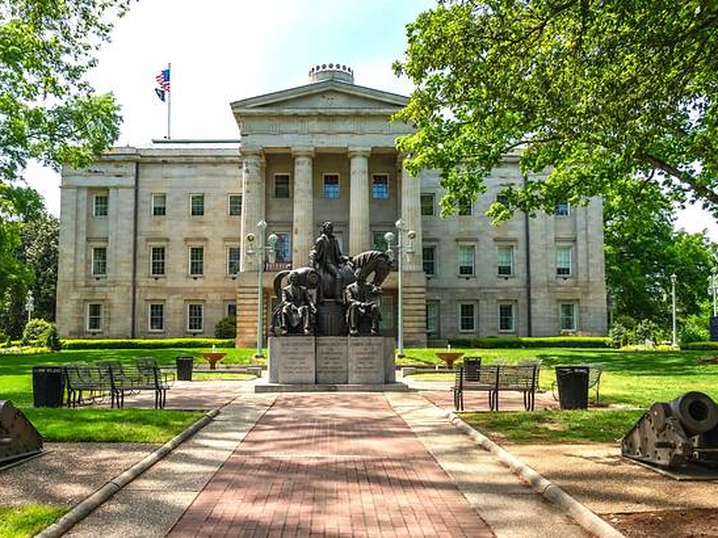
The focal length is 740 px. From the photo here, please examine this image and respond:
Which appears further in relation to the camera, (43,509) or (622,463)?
(622,463)

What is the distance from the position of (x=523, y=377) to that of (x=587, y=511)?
9.09m

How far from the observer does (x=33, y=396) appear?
16.3 meters

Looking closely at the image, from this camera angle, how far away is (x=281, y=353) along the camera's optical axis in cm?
2032

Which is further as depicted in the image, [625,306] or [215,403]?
[625,306]

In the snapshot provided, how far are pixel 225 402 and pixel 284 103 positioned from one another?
3568 cm

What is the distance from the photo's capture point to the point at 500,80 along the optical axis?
1331cm

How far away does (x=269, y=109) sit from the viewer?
4972cm

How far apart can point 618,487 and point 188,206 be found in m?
51.6

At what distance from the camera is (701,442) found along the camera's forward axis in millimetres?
8974

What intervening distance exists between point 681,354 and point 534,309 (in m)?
19.3

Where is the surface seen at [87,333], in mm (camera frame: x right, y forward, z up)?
(-20606, 55499, -4926)

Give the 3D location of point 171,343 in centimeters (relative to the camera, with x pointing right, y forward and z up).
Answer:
(-1262, 4945, -498)

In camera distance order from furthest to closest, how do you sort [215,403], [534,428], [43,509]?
[215,403]
[534,428]
[43,509]

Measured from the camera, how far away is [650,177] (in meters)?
30.0

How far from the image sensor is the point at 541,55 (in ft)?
42.9

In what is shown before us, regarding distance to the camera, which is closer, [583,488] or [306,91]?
[583,488]

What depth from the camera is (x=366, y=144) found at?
49730 millimetres

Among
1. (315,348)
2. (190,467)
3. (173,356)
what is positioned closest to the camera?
(190,467)

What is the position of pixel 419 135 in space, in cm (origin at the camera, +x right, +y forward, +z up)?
(231, 2871, 512)

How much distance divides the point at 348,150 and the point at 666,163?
24.3 m

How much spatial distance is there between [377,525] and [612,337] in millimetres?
47468

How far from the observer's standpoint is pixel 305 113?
49.7 metres
